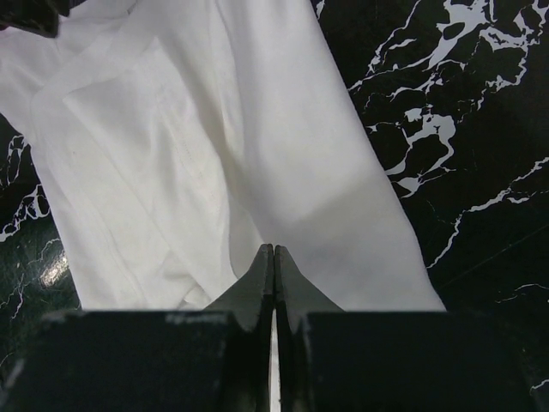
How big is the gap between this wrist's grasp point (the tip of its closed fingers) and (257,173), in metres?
0.05

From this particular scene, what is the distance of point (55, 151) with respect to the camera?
0.766 ft

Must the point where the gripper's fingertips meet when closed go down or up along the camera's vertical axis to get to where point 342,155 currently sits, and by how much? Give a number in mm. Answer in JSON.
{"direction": "up", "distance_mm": 47}

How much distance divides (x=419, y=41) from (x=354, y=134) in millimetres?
54

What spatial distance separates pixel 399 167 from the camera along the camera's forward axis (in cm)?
16.7

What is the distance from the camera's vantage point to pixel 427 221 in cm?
16.2

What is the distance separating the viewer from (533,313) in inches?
5.80

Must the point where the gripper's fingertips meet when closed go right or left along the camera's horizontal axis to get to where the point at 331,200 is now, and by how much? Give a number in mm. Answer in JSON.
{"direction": "right", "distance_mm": 29}

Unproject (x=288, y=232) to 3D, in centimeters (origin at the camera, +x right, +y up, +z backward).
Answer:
(0.6, -1.2, -18.1)

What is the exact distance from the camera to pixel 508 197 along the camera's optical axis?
15.0 cm

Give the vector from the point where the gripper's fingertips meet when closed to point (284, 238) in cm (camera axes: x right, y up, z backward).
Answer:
(0.5, 0.4, -3.3)

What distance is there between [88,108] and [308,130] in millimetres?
141

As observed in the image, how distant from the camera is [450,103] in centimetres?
15.8

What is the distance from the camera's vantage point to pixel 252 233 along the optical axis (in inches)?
7.29

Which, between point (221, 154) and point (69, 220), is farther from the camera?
point (69, 220)

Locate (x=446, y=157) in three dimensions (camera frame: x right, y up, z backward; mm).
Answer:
(80, 25, -159)

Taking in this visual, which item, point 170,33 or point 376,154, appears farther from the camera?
point 170,33

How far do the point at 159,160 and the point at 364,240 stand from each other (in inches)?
4.84

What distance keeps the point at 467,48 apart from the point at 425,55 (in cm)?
1.8

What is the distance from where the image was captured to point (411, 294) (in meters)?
0.16

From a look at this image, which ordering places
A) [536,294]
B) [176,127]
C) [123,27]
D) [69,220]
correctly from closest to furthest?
[536,294] → [176,127] → [123,27] → [69,220]

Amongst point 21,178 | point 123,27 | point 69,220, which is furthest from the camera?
point 21,178

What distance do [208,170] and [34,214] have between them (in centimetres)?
18.1

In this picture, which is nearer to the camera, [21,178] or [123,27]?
[123,27]

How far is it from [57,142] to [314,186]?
184 mm

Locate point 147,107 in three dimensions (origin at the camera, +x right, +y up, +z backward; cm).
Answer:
(-7.9, 6.1, -20.2)

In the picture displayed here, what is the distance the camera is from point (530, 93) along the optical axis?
0.15 meters
